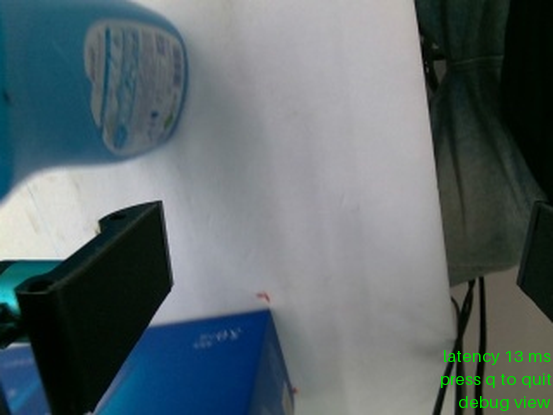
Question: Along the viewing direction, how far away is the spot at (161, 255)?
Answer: About 9.9 centimetres

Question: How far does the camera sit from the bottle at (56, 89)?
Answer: About 14.0 centimetres

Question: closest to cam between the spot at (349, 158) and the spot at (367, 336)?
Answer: The spot at (349, 158)

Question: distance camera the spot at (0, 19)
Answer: About 11.4 centimetres

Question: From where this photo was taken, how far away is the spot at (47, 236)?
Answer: About 30.6 centimetres

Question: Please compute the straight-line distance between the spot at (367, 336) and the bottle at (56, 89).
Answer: About 26.8 centimetres

